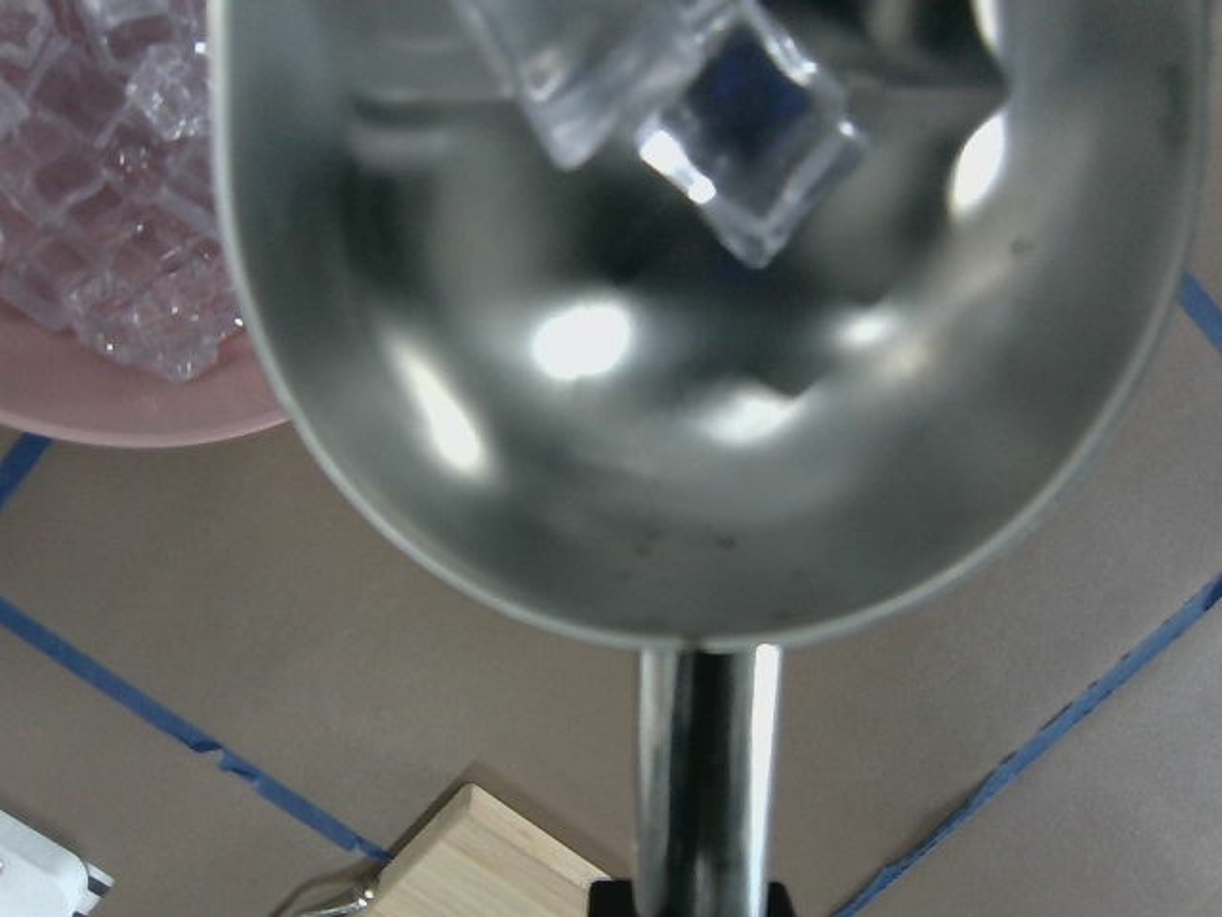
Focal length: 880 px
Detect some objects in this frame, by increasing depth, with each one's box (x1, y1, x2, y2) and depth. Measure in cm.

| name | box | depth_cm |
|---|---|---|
| clear plastic ice cube | [456, 0, 701, 170] | 11.3 |
| clear plastic ice cube | [636, 4, 863, 267] | 11.4 |
| clear plastic ice cube | [0, 82, 31, 141] | 22.8 |
| clear plastic ice cube | [27, 44, 124, 141] | 22.8 |
| clear plastic ice cube | [126, 44, 210, 141] | 22.9 |
| clear plastic ice cube | [29, 145, 103, 214] | 23.7 |
| clear plastic ice cube | [99, 113, 172, 201] | 23.8 |
| clear plastic ice cube | [0, 193, 42, 266] | 23.9 |
| clear plastic ice cube | [157, 139, 220, 239] | 24.3 |
| pink bowl | [0, 308, 286, 447] | 24.3 |
| clear plastic ice cube | [0, 239, 92, 331] | 24.5 |
| white plastic object | [0, 812, 111, 917] | 36.2 |
| wooden block | [370, 785, 605, 917] | 36.9 |

